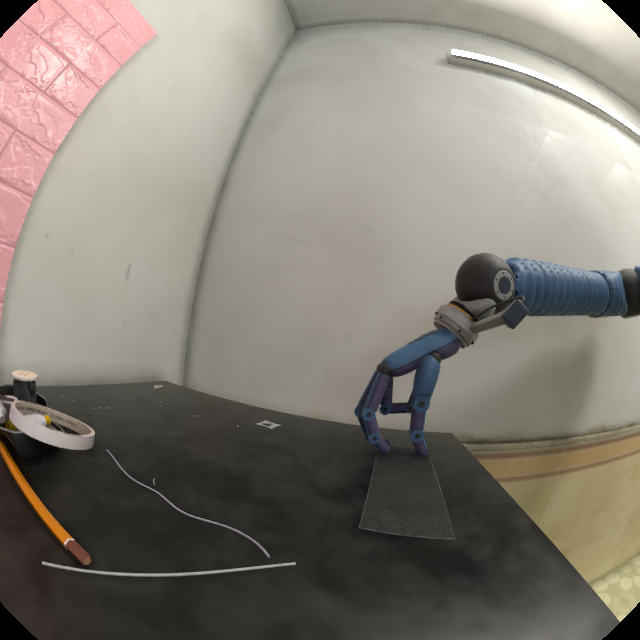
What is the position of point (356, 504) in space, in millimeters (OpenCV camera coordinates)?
(30, 150, 170)

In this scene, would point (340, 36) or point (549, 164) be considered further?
point (340, 36)

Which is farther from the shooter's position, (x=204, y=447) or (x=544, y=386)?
(x=544, y=386)

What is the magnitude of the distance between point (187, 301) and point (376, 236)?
1.592 ft

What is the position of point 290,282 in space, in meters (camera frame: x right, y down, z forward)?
(-0.065, -0.083, 0.562)

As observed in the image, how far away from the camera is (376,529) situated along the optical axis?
13.5 cm

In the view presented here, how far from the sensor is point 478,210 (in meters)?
0.49

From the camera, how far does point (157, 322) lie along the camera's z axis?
0.50 meters

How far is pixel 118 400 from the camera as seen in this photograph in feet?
0.97

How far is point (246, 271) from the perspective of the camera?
591 mm

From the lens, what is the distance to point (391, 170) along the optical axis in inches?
21.54

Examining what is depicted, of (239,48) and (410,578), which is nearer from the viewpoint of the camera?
(410,578)

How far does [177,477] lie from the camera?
16.4 cm

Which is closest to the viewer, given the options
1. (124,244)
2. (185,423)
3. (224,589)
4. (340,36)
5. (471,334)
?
(224,589)

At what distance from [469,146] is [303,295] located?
618 mm

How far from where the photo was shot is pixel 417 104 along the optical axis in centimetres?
56.0

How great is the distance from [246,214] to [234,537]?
0.67m

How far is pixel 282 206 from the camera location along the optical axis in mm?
596

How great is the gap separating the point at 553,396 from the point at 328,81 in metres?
1.18

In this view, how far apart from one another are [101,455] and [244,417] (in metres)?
0.24

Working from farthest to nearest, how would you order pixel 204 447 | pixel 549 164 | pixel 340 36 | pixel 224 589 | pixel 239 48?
pixel 340 36 → pixel 239 48 → pixel 549 164 → pixel 204 447 → pixel 224 589

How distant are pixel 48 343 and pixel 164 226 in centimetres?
35.3

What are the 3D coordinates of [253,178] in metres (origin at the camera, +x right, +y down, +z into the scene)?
(-0.187, -0.398, 0.632)
